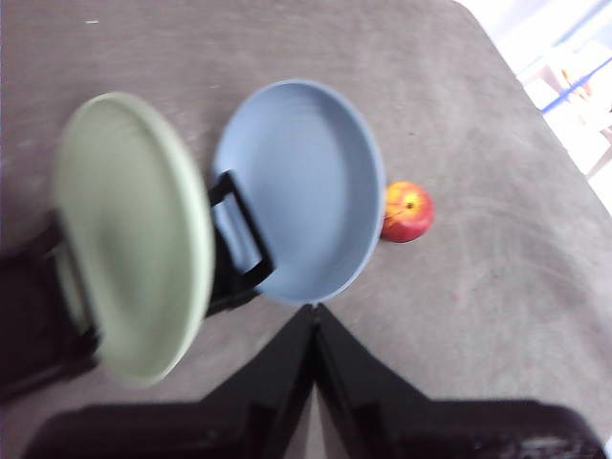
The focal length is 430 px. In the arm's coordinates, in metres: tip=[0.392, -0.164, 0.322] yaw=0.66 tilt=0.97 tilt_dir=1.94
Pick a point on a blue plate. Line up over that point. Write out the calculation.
Blue plate: at (306, 187)
Going straight down, the gripper lands at: (172, 442)
Offset right in the picture ≈ 0.072 m
Offset up in the picture ≈ 0.206 m
Picture right, in the arm's axes = (cos(yaw), sin(yaw)) = (cos(0.66), sin(0.66)) = (0.790, 0.613)
Picture up, in the arm's axes = (-sin(yaw), cos(yaw)) = (-0.613, 0.790)
Move = offset right × picture right + offset up × picture up = 0.072 × (0.790, 0.613) + 0.206 × (-0.613, 0.790) = (-0.069, 0.207) m
Goal = tip + move = (0.392, -0.164) + (-0.069, 0.207) = (0.323, 0.043) m
Length of the move = √((-0.069)² + 0.207²) = 0.218 m
Lined up before the move (within 0.02 m)? 0.218 ≥ 0.02, so no
